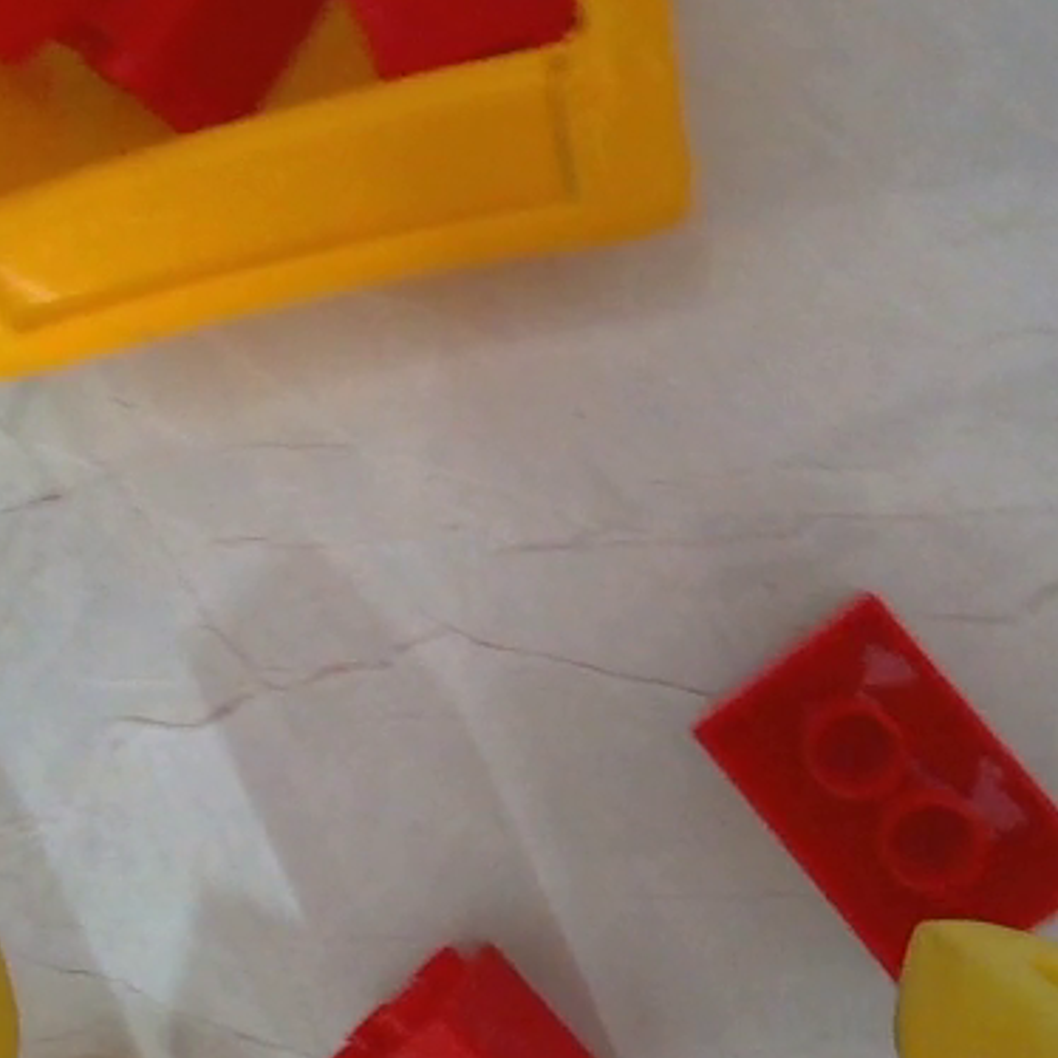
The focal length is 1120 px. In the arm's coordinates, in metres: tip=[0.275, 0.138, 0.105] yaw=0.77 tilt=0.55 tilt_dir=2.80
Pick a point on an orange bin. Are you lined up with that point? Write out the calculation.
Orange bin: pixel (306, 182)
Going straight down, the gripper lands at: (600, 793)
Gap right in the picture ≈ -0.034 m
Gap up in the picture ≈ 0.090 m
Picture right, in the arm's axes = (cos(yaw), sin(yaw)) = (cos(0.77), sin(0.77)) = (0.718, 0.696)
Picture up, in the arm's axes = (-sin(yaw), cos(yaw)) = (-0.696, 0.718)
Move = gap right × picture right + gap up × picture up = -0.034 × (0.718, 0.696) + 0.090 × (-0.696, 0.718) = (-0.087, 0.041) m
Goal = tip + move = (0.275, 0.138) + (-0.087, 0.041) = (0.188, 0.179) m
Distance to move = √((-0.087)² + 0.041²) = 0.096 m
Lined up (within 0.02 m)? 0.096 ≥ 0.02, so no
